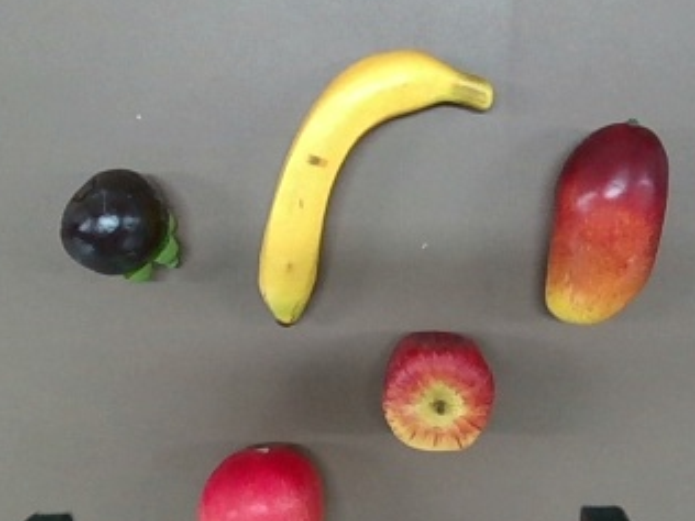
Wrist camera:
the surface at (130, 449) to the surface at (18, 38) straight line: 27.3 cm
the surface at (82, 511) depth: 58.9 cm
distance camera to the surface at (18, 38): 52.5 cm
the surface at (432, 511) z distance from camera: 57.2 cm
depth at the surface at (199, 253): 54.6 cm
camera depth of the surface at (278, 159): 53.0 cm
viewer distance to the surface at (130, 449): 57.7 cm
